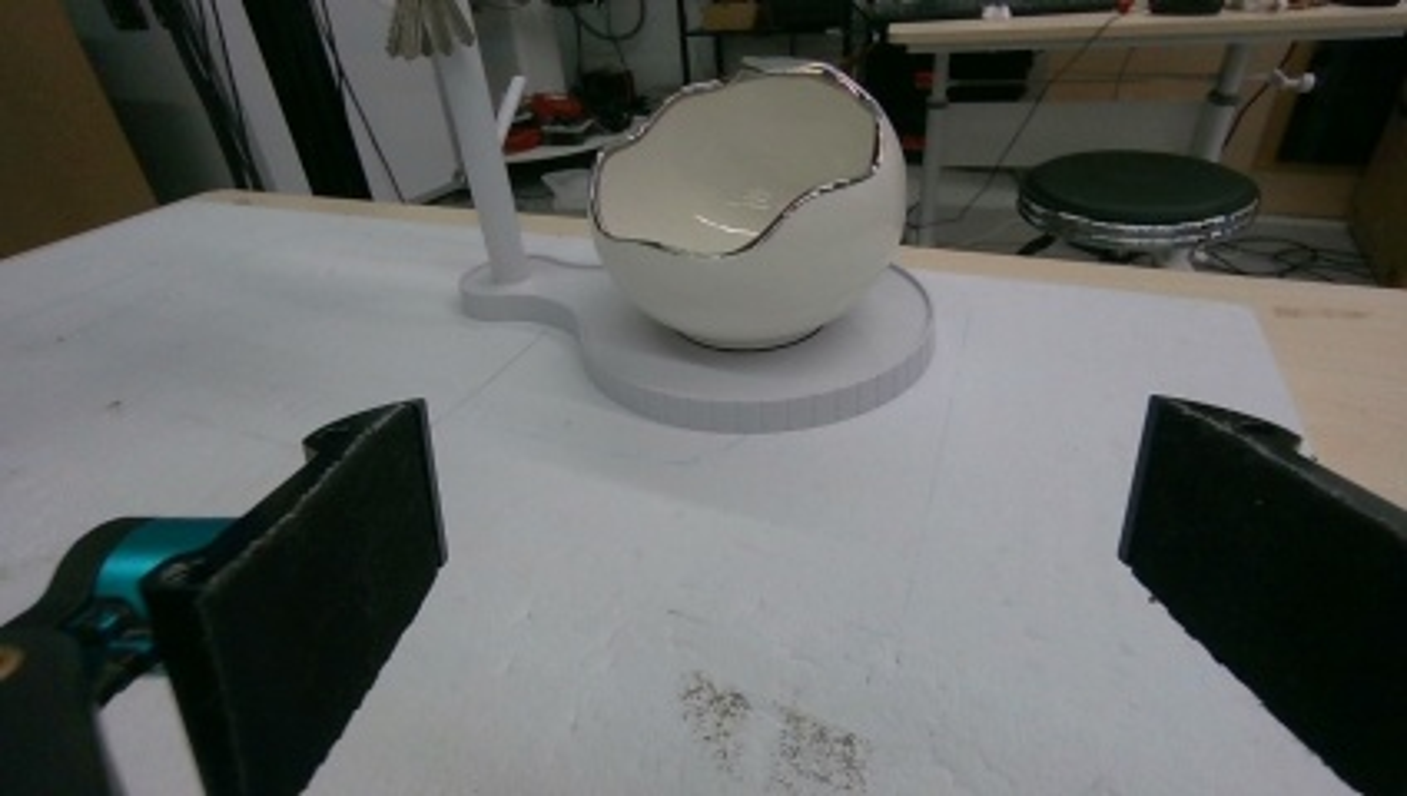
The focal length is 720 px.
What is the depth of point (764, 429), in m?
0.284
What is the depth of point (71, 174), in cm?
157.2
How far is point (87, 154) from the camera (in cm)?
159.2
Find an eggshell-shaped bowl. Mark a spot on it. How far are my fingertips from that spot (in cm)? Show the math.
Where the fingertips would meet: pixel (759, 439), depth: about 11.2 cm
Eggshell-shaped bowl: pixel (748, 187), depth: about 33.7 cm
Ahead = object depth - fingertip depth = 33.7 - 11.2 = 22.5 cm
Right of the fingertips: about 1.2 cm
Down from the fingertips: about -10.4 cm
Distance = sqrt(ahead^2 + right^2 + down^2) = sqrt(22.5^2 + 1.2^2 + (-10.4)^2) = 24.8 cm
